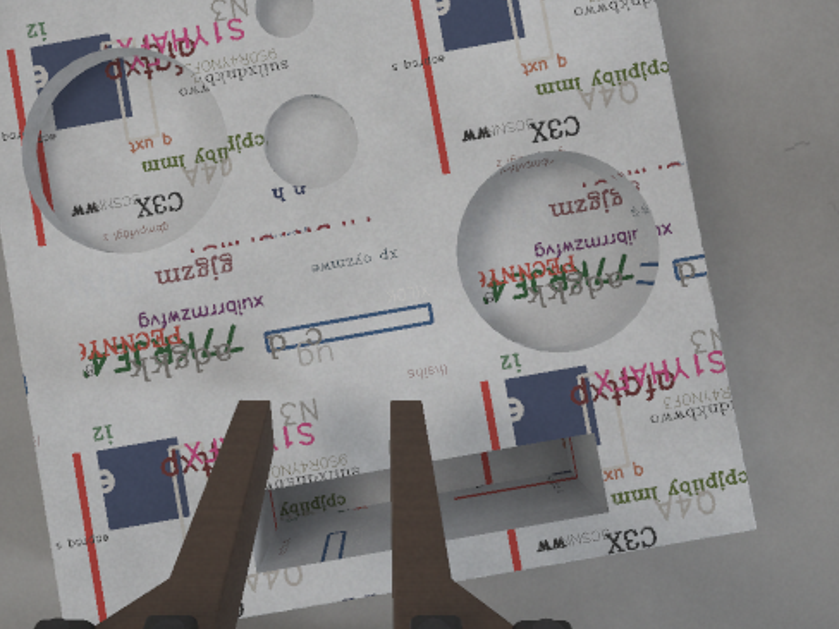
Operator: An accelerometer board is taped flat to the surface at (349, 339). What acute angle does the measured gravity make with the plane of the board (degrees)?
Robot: 90 degrees
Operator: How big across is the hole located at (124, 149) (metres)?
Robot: 0.05 m
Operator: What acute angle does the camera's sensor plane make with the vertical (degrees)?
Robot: 86 degrees
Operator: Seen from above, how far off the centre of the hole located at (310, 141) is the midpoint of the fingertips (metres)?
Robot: 0.06 m
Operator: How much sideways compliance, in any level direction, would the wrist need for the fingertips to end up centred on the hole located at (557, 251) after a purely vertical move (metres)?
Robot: 0.06 m
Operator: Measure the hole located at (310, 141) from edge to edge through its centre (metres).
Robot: 0.02 m
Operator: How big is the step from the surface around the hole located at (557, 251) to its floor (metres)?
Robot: 0.01 m
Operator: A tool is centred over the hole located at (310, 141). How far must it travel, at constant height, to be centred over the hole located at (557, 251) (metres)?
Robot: 0.07 m
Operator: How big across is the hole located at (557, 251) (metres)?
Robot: 0.05 m
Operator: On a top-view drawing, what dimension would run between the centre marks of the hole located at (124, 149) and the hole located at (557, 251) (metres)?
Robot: 0.11 m
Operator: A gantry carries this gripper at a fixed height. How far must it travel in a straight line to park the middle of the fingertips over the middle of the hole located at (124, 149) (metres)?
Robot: 0.08 m
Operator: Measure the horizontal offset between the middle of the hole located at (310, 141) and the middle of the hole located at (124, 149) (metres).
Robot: 0.05 m
